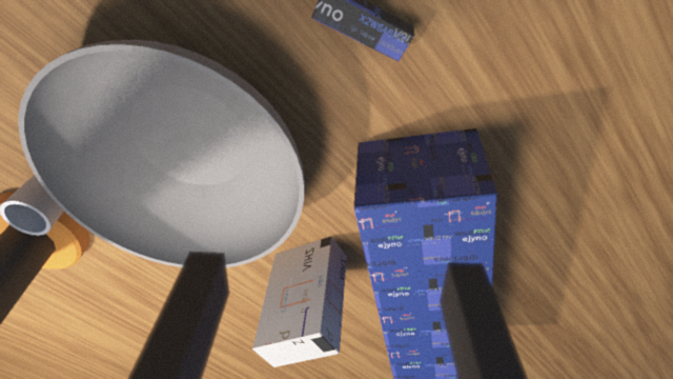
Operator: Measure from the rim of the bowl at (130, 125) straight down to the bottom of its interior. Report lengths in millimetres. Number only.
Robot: 50
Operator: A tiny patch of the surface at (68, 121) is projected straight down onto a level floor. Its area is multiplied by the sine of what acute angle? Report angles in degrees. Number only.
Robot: 45
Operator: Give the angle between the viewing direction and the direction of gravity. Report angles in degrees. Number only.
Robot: 41
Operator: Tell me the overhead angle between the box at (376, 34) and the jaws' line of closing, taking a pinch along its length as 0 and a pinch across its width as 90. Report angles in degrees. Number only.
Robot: 24
